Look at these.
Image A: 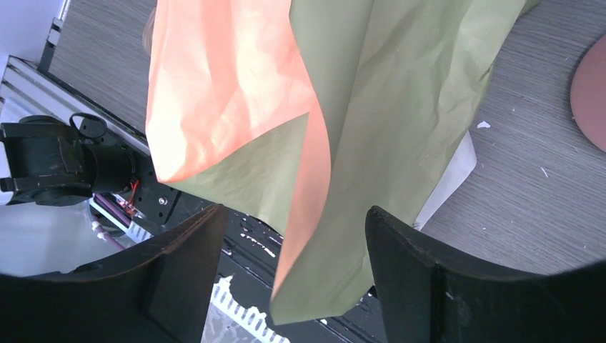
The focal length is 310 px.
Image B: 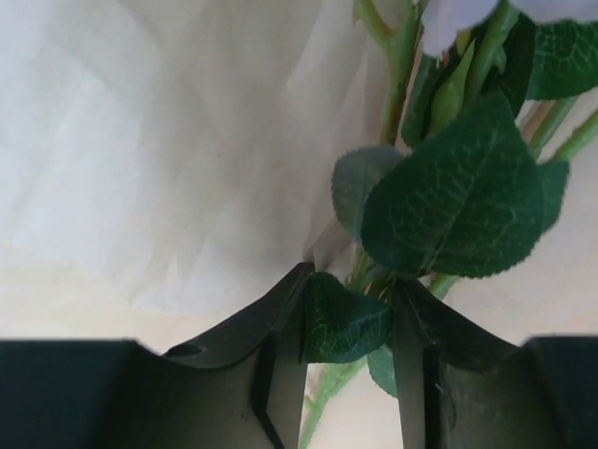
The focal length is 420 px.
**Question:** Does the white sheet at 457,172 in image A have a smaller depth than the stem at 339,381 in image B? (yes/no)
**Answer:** no

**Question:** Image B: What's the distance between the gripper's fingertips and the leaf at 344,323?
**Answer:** approx. 35 mm

